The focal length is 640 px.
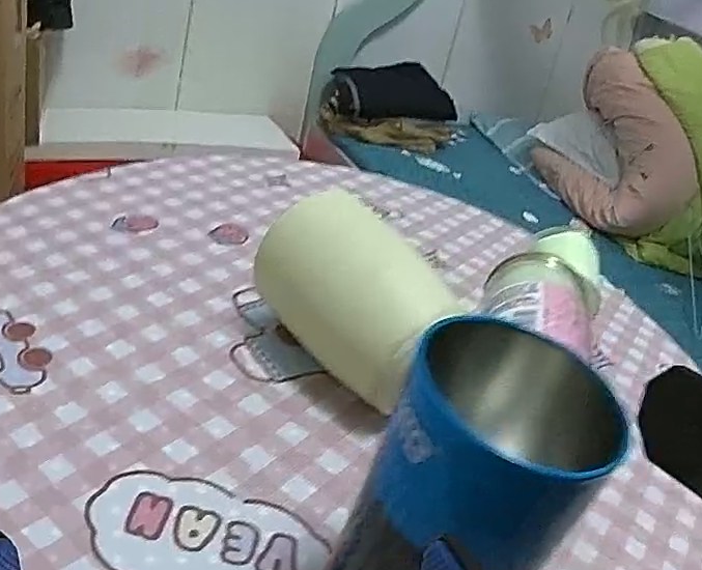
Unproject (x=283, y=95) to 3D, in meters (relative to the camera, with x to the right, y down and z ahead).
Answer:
(-0.181, -0.562, 1.840)

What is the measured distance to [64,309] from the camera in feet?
1.086

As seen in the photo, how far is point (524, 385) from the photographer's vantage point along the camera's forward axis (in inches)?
7.48

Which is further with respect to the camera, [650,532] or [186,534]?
[650,532]

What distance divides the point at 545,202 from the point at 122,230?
1.425 m

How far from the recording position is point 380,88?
165.7cm

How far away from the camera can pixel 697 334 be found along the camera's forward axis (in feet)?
4.122

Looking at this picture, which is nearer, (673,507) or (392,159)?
(673,507)

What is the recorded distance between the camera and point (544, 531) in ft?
0.504

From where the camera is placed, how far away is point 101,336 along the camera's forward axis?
31.9 cm

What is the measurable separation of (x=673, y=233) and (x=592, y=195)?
0.241 meters

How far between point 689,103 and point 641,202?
327 mm

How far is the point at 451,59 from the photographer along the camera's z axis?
1948mm

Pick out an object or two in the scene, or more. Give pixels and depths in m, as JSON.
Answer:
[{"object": "blue cup", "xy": [462, 500], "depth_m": 0.152}]

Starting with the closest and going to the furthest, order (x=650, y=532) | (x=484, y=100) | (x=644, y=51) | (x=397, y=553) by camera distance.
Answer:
(x=397, y=553), (x=650, y=532), (x=644, y=51), (x=484, y=100)

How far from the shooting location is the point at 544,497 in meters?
0.146

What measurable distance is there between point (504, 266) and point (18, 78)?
101.6 centimetres

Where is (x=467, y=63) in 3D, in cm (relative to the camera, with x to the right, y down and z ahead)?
(39.5, -71.4, 197.3)
